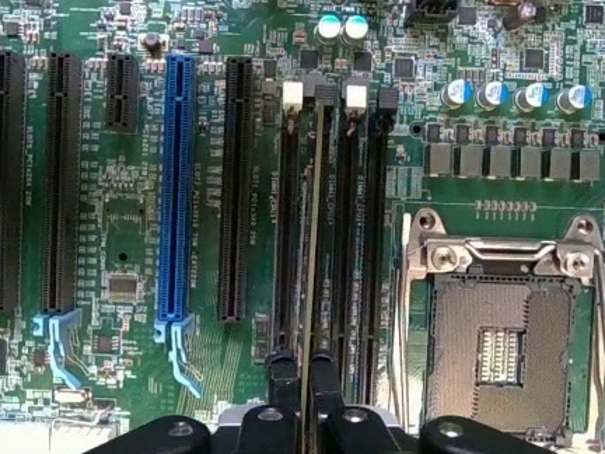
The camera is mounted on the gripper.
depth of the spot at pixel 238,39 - 19.2 cm.
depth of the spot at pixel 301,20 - 19.4 cm.
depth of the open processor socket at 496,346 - 20.1 cm.
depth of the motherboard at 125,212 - 19.1 cm.
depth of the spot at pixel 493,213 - 20.0 cm.
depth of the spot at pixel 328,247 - 19.4 cm.
